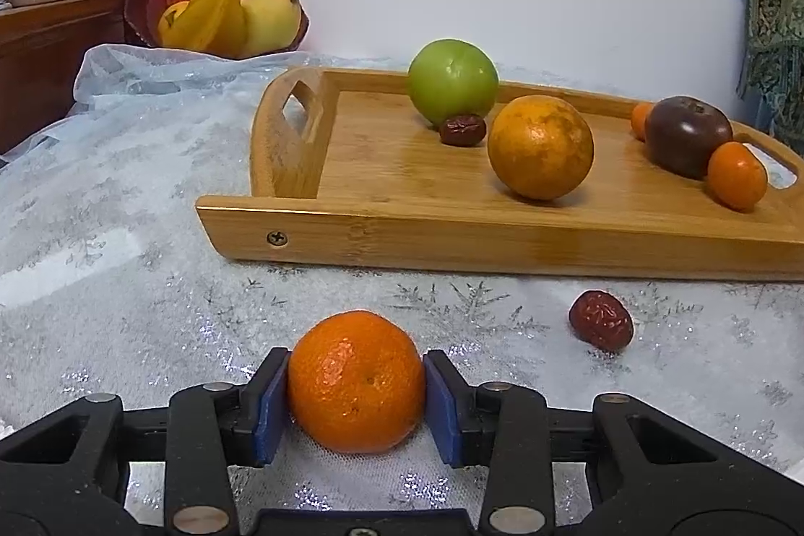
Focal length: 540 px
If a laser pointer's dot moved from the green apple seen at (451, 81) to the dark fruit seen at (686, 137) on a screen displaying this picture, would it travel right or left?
right
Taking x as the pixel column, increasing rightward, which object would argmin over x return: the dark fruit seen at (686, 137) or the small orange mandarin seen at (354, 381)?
the small orange mandarin
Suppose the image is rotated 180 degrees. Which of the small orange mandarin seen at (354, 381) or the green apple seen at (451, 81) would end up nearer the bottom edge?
the green apple
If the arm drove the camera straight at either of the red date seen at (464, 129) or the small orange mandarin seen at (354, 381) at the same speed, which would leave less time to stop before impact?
the small orange mandarin
